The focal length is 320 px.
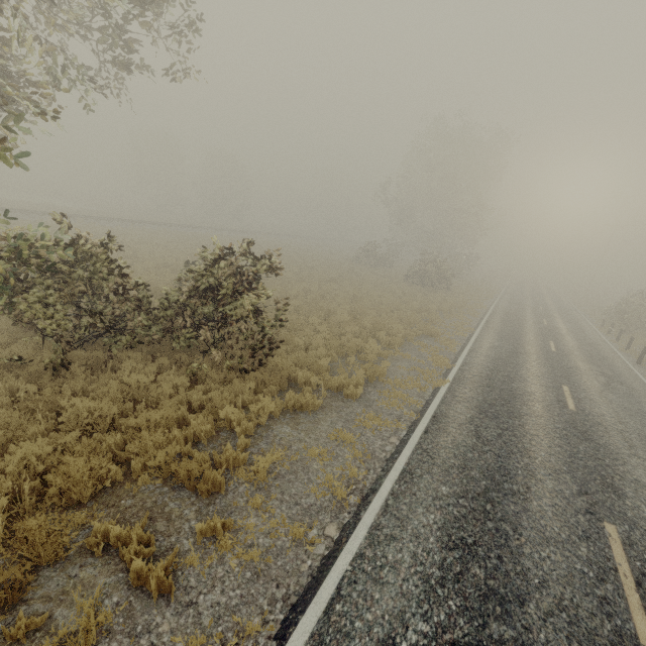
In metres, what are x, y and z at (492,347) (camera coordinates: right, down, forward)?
(8.04, 1.18, 15.35)

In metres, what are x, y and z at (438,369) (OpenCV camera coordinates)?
(4.35, 1.77, 12.16)

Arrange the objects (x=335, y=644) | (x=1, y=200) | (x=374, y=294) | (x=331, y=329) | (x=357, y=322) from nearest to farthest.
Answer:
1. (x=335, y=644)
2. (x=331, y=329)
3. (x=357, y=322)
4. (x=374, y=294)
5. (x=1, y=200)

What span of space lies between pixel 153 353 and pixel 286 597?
7330 mm

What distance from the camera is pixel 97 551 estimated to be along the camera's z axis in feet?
13.8

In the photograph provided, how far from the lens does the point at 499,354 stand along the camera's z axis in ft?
47.4

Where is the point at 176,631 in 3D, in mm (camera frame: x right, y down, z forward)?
(-1652, 3468, 3633)

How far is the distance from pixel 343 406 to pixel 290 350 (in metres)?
3.35

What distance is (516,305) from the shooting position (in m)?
28.8

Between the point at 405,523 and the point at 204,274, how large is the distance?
6721mm

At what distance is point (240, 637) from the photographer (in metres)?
3.63

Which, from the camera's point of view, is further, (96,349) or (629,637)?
(96,349)

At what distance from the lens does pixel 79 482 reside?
16.0 feet

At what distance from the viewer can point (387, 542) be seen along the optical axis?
490 centimetres

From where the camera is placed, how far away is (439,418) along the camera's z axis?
337 inches

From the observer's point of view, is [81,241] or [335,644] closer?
[335,644]

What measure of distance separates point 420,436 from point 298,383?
11.6 feet

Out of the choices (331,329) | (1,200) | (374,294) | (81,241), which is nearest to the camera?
(81,241)

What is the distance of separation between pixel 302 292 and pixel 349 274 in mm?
9221

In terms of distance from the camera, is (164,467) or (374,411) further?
(374,411)

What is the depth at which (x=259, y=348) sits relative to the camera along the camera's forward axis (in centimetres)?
900

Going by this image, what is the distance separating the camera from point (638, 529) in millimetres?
5906
